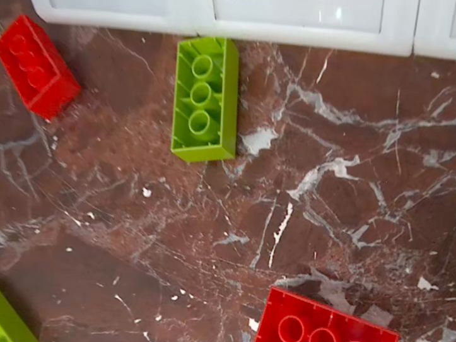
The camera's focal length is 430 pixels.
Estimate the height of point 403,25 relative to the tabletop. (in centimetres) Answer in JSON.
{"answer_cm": 4}

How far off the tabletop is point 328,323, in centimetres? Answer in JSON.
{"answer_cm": 2}

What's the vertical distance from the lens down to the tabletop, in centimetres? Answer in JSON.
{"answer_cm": 22}

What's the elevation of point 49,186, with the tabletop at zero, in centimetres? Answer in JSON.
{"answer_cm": 0}

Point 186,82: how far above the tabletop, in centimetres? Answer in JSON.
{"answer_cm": 2}

